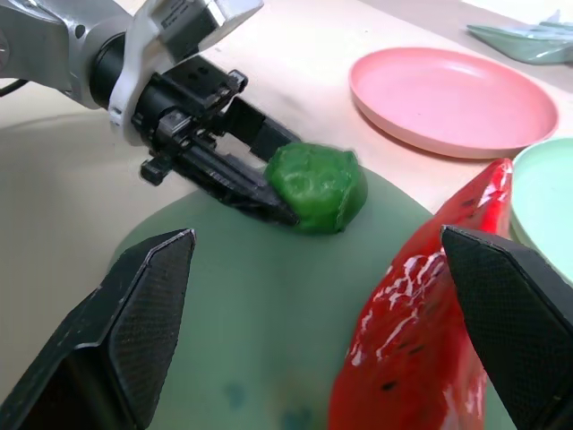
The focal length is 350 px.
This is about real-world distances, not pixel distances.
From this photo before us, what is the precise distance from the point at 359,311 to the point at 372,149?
15.5 centimetres

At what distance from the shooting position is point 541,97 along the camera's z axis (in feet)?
1.107

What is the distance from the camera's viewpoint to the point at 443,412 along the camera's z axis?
8.7cm

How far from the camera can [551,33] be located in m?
0.474

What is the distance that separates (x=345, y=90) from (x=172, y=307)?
1.081 ft

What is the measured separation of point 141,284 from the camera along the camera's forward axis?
6.7 centimetres

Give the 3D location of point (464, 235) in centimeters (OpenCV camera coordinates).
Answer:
(4.7, 0.5, 9.1)

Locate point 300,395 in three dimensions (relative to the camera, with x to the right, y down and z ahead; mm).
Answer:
(8, 81, 158)

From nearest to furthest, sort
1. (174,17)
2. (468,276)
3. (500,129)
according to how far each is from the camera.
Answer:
(468,276) → (174,17) → (500,129)

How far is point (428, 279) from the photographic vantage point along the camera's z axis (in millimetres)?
147

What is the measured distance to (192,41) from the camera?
0.161 meters

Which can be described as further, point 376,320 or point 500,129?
point 500,129

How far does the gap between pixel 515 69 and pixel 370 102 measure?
23.4 centimetres

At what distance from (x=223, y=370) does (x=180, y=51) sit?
152 mm

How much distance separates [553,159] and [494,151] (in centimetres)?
4.7

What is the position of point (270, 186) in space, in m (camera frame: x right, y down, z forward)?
(-0.006, -0.016, 0.200)

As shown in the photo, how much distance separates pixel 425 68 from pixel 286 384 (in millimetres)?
374

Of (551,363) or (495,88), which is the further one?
(495,88)

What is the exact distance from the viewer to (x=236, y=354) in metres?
0.169

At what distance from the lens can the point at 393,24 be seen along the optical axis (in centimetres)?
50.9

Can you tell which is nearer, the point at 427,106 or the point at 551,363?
the point at 551,363

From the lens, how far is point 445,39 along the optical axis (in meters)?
0.480

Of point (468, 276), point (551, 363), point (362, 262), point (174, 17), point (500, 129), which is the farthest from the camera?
point (500, 129)
